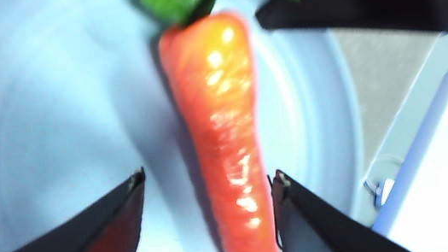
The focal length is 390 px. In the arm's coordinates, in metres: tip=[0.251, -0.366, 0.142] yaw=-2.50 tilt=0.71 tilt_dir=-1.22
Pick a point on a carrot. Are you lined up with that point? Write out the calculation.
Carrot: at (206, 57)
Spot straight below the gripper: (175, 200)
Offset right in the picture ≈ 0.007 m
Offset up in the picture ≈ 0.065 m
Picture right, in the arm's axes = (cos(yaw), sin(yaw)) = (cos(-2.50), sin(-2.50)) = (-0.801, -0.598)
Picture up, in the arm's axes = (-sin(yaw), cos(yaw)) = (0.598, -0.801)
Move = offset right * picture right + offset up * picture up = 0.007 * (-0.801, -0.598) + 0.065 * (0.598, -0.801) = (0.033, -0.056) m
New position = tip + move = (0.251, -0.366) + (0.033, -0.056) = (0.284, -0.422) m
Length of the move = sqrt(0.033^2 + (-0.056)^2) = 0.065 m
Lined up (within 0.02 m)? 0.065 >= 0.02, so no
